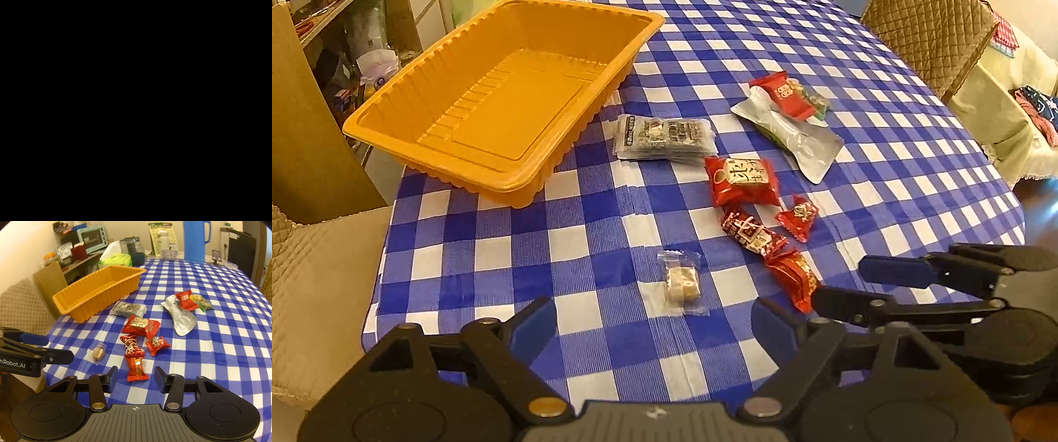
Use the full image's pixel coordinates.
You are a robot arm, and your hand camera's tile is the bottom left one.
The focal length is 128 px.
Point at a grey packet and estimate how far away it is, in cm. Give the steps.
Location: (129, 308)
Endpoints: (112, 307), (146, 312)
Size in pixels = √((146 - 112)² + (312 - 307)²) = 34 px
Actual size ≈ 8.5 cm
Depth = focal length × actual size / size in pixels = 128 × 8.5 / 34 = 32.0 cm
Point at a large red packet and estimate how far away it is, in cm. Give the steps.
Location: (140, 326)
Endpoints: (126, 322), (157, 331)
Size in pixels = √((157 - 126)² + (331 - 322)²) = 32 px
Actual size ≈ 6.4 cm
Depth = focal length × actual size / size in pixels = 128 × 6.4 / 32 = 25.6 cm
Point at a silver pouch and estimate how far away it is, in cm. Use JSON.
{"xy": [181, 319], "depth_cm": 25.2}
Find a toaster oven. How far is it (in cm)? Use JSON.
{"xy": [92, 237], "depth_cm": 98.3}
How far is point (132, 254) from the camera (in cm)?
53.2
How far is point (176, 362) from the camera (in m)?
0.207
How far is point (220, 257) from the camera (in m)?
0.485
